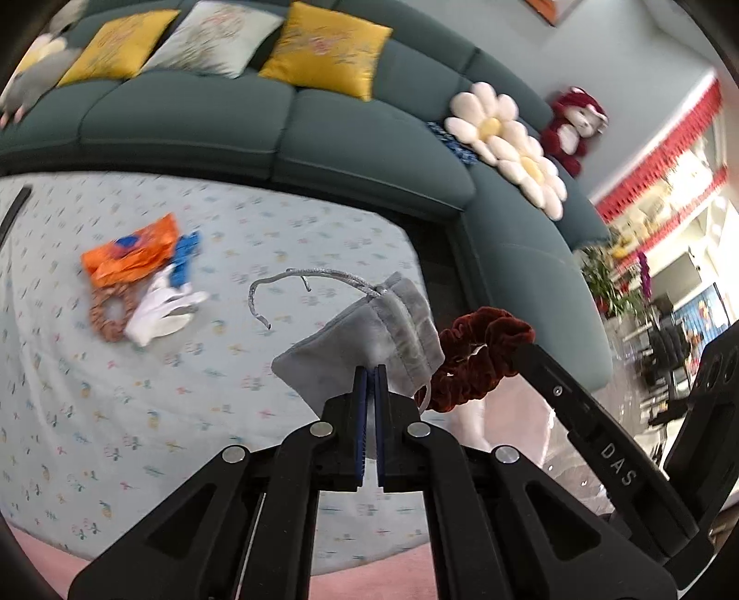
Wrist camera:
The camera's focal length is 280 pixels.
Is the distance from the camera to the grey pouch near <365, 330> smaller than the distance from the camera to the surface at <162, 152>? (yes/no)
Yes
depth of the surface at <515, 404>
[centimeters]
50.9
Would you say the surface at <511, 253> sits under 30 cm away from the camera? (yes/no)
No
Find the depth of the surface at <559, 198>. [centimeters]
120.0
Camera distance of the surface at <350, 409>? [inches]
3.6
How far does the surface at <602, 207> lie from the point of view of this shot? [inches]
54.2
